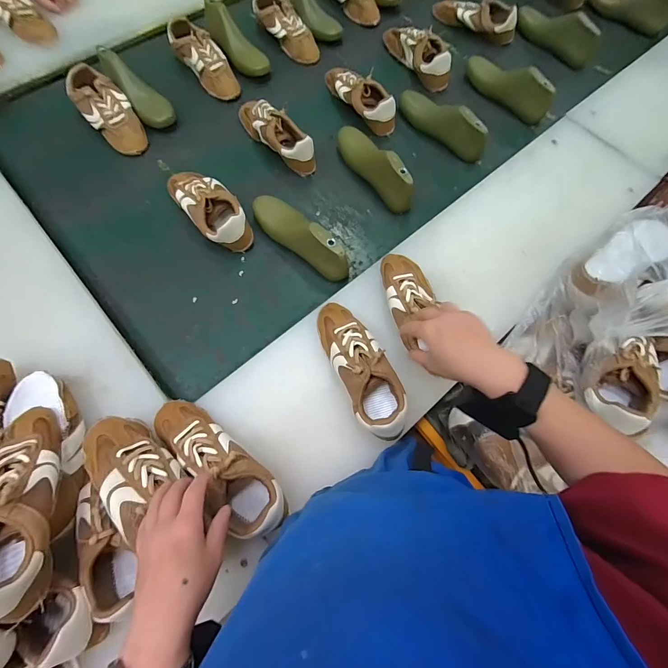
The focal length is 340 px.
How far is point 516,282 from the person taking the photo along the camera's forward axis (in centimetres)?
61.1

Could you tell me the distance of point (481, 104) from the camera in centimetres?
86.1

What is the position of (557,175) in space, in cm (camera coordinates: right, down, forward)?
(44.9, -31.8, 69.3)

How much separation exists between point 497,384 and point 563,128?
2.440ft

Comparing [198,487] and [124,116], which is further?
[124,116]

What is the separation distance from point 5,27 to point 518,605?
133.1 cm

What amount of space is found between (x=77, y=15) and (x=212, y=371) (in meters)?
0.918

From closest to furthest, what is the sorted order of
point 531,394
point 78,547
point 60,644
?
point 531,394, point 60,644, point 78,547

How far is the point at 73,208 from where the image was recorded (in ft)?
2.259

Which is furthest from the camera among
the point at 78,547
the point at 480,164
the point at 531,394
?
the point at 480,164

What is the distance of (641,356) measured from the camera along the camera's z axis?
0.470 meters

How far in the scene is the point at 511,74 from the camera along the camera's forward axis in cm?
80.5

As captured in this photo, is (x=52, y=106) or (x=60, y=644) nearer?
(x=60, y=644)

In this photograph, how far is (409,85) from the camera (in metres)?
0.867

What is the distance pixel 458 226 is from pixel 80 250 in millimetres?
718

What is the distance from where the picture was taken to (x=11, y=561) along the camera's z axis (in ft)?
1.236

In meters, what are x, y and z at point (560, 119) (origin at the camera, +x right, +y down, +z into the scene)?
(0.520, -0.492, 0.789)

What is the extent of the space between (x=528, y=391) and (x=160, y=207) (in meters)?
0.727

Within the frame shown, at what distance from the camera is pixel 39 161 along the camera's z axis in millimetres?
710

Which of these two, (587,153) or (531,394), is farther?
(587,153)

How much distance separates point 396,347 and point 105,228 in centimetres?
60.7

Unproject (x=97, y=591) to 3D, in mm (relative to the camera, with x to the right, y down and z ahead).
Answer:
(-270, 294, 394)

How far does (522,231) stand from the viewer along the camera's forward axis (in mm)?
644
